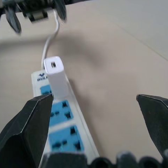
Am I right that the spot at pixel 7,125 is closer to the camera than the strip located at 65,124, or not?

yes

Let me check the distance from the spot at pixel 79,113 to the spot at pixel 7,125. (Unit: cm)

13.8

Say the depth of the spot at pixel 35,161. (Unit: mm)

65

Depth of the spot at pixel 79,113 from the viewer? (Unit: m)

0.194

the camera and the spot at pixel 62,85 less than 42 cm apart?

yes

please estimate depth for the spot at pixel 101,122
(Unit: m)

0.205

